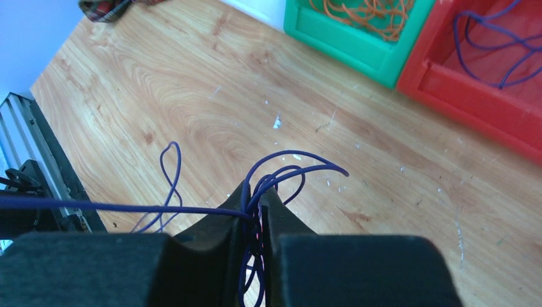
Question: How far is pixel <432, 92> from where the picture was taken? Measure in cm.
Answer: Roughly 19.0 centimeters.

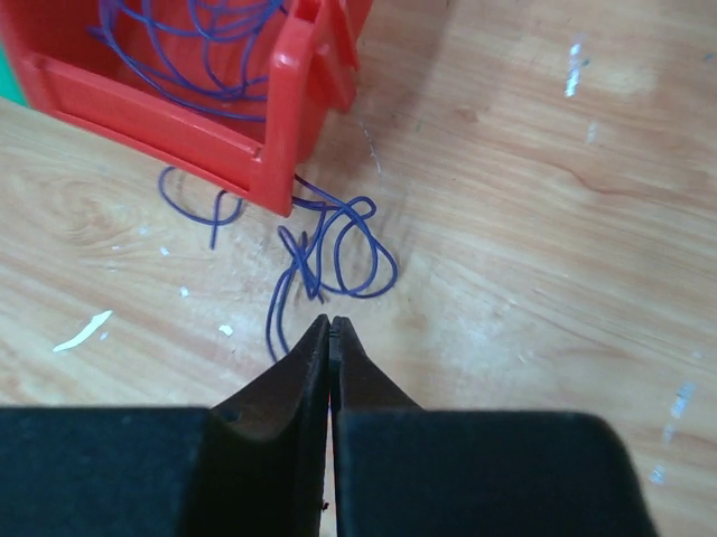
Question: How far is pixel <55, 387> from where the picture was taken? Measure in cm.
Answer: Roughly 22.8 centimeters.

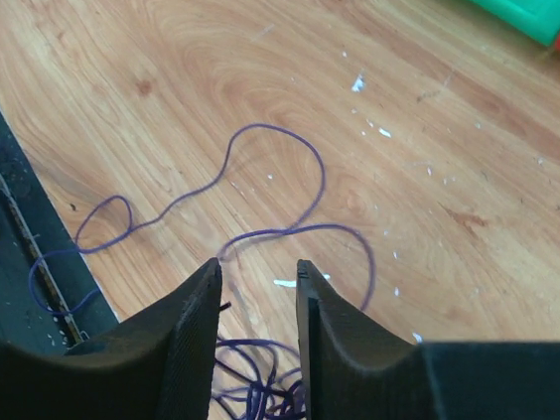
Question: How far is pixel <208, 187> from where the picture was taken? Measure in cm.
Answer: Roughly 29.7 centimeters.

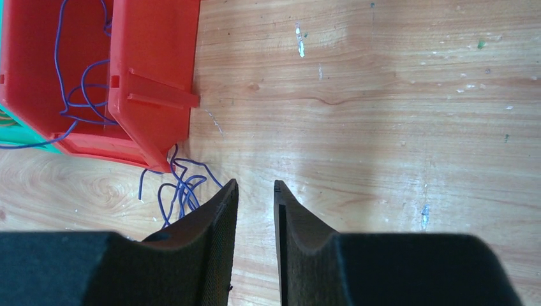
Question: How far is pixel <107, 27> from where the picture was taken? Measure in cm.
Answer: Roughly 25.6 centimeters.

